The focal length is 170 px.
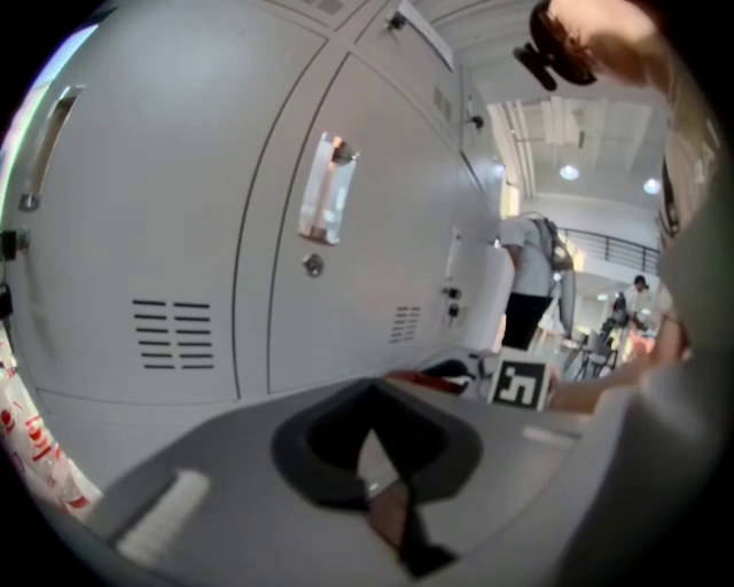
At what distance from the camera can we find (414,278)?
10.66 inches

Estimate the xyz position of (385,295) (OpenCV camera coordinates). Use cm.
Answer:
(2.4, 0.2, 23.6)

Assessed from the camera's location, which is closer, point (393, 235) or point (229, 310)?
point (229, 310)

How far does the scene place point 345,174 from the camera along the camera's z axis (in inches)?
6.16

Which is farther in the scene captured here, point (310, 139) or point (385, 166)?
point (385, 166)

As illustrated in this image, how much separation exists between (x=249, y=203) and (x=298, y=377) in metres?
0.179

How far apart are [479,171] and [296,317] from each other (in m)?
0.577

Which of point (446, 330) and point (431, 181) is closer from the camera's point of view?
point (431, 181)

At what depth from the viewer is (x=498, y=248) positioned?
513 mm

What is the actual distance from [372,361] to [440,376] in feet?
0.394

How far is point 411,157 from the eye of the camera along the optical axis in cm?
20.7

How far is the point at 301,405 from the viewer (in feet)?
0.224

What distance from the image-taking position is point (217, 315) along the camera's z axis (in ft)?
0.375

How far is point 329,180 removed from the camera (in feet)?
0.487

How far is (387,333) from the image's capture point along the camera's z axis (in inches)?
10.12

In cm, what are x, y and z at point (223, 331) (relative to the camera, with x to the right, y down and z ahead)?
(-12.2, 3.2, 11.9)

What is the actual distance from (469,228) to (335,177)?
1.229 feet

